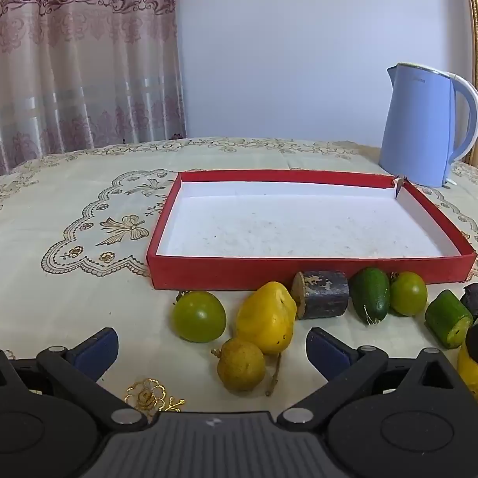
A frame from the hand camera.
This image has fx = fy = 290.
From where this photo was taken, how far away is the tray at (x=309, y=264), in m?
0.208 meters
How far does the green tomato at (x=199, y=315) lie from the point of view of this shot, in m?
0.180 meters
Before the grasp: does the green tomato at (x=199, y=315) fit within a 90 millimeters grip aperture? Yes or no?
yes
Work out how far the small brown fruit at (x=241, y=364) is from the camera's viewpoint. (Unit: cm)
14.9 centimeters
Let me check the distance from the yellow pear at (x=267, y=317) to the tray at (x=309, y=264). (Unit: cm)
6.4 centimeters
